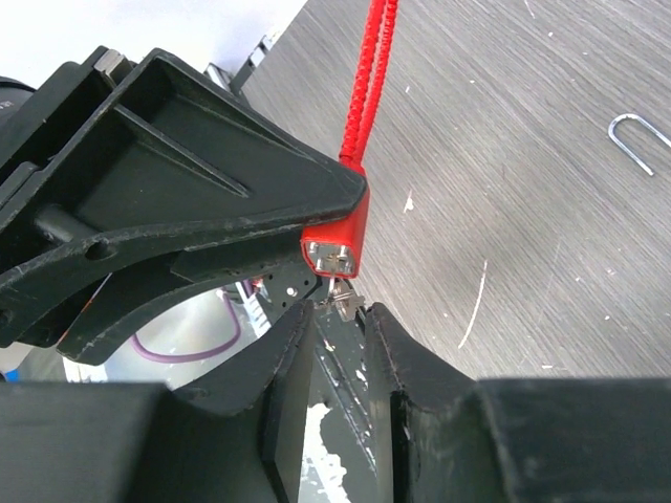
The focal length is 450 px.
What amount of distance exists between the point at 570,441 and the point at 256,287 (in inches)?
20.84

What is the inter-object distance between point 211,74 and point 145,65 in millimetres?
592

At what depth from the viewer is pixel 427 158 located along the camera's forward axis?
17.17 inches

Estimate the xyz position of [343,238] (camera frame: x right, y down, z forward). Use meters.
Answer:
(0.003, -0.004, 0.144)

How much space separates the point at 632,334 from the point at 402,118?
0.28 meters

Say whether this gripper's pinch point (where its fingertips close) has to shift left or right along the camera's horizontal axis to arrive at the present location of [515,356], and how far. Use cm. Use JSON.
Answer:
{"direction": "right", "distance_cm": 14.5}

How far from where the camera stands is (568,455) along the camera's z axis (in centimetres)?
3.1

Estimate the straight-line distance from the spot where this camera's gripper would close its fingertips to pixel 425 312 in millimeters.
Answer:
282

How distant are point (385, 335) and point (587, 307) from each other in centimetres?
28.8

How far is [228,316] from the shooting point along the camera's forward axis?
1.893 ft

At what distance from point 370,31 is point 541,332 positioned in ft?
0.92

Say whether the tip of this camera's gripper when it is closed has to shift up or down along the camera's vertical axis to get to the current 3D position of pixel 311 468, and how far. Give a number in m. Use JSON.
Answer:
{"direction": "down", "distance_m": 0.205}

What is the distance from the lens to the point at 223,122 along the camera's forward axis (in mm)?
151

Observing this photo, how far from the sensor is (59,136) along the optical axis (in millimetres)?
143

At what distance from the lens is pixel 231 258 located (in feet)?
0.57

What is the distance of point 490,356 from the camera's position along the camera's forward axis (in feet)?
1.22

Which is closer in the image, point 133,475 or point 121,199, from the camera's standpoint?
point 133,475

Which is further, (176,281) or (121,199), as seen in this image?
(176,281)

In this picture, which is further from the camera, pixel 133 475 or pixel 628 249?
pixel 628 249

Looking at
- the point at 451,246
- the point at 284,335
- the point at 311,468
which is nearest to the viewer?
the point at 284,335

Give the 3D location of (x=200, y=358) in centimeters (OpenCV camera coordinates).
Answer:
(-17.4, 13.9, 58.8)

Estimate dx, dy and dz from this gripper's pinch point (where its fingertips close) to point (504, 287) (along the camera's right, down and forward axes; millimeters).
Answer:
(141, 10, 225)

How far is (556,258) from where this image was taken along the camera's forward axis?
1.155 ft

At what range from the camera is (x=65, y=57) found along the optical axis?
0.58m

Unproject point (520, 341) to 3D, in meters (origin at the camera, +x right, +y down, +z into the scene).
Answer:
(0.149, 0.072, 0.360)

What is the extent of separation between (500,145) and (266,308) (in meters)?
0.31

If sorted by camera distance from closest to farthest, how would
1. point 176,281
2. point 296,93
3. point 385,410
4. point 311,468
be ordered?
point 385,410, point 176,281, point 311,468, point 296,93
